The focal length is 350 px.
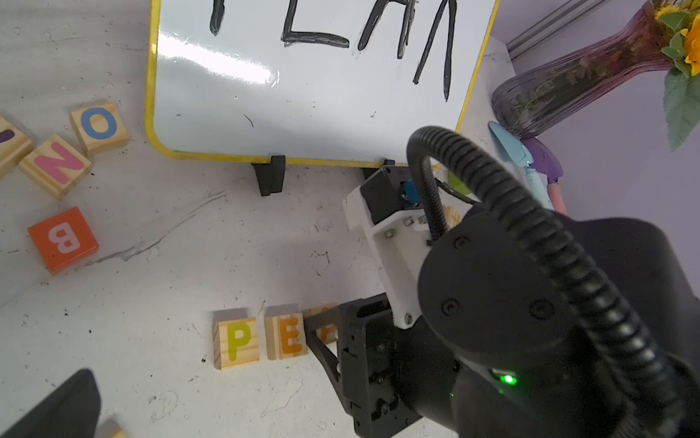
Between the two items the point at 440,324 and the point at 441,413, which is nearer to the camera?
the point at 440,324

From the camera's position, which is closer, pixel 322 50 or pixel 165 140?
pixel 165 140

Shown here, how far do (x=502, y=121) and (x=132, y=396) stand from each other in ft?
2.204

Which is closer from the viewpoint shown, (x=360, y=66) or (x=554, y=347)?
(x=554, y=347)

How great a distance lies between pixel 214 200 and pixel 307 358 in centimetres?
14.5

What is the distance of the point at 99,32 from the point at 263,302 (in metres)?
0.249

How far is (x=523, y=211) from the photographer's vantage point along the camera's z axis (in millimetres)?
94

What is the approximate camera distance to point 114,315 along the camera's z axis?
0.213m

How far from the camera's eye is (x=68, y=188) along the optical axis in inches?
8.02

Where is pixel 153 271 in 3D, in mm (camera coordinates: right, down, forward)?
(-142, 36, 235)

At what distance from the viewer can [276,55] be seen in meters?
0.267

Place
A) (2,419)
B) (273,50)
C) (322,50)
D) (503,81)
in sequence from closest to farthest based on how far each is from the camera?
(2,419) < (273,50) < (322,50) < (503,81)

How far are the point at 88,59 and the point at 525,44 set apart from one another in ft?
2.861

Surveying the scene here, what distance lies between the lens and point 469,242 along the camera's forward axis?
15.2cm

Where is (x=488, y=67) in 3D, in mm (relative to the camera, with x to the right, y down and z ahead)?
(257, -274, 723)

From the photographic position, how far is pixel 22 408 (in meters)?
0.173

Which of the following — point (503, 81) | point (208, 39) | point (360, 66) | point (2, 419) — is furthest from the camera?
point (503, 81)

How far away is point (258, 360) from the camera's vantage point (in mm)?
258

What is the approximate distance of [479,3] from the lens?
1.267 feet

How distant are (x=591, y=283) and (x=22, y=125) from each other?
0.993 ft

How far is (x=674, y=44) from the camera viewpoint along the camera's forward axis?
50.4 cm

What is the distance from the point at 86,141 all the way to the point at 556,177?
2.303ft

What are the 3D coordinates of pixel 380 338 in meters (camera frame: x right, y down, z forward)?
(0.015, 0.064, 0.219)
